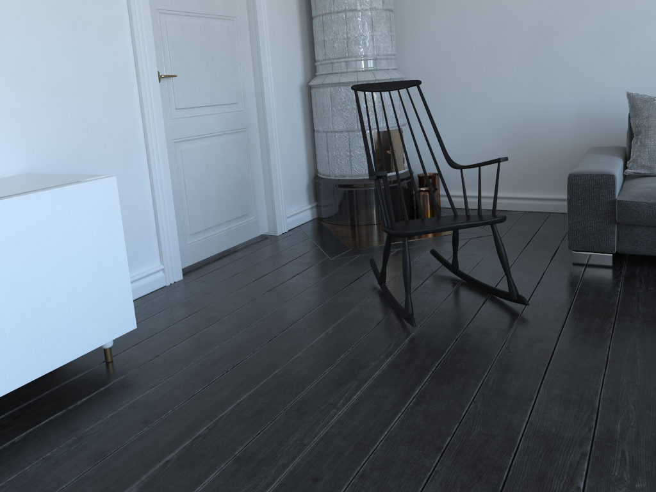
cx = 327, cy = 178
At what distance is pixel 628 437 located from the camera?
154 cm

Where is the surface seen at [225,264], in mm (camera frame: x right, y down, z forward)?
(-610, 515, 3370)

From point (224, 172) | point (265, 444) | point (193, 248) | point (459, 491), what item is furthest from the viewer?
point (224, 172)

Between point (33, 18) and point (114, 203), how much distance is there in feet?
3.14

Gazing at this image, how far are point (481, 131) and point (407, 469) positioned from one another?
3.07 m

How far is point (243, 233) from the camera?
375 centimetres

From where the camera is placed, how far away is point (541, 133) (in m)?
3.97

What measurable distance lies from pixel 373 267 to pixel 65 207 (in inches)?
60.2

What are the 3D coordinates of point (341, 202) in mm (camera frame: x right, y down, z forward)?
(95, 174, 4077)

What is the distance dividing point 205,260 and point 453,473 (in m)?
2.33

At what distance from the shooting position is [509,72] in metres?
4.01

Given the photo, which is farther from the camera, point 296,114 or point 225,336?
point 296,114

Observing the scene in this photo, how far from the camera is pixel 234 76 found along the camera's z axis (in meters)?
3.65

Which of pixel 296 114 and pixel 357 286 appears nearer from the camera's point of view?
pixel 357 286

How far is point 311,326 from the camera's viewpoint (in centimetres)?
241

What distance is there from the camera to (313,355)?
2.15 meters

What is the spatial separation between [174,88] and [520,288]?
2.13 meters

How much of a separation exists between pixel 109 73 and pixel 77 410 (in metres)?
1.58

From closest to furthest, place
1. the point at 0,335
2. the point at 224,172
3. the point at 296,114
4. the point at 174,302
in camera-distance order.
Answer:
the point at 0,335
the point at 174,302
the point at 224,172
the point at 296,114

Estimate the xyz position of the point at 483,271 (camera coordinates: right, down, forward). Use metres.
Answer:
(0.81, 0.48, 2.91)

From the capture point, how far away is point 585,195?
2.82 metres

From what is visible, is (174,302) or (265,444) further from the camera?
(174,302)

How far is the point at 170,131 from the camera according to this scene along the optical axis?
125 inches
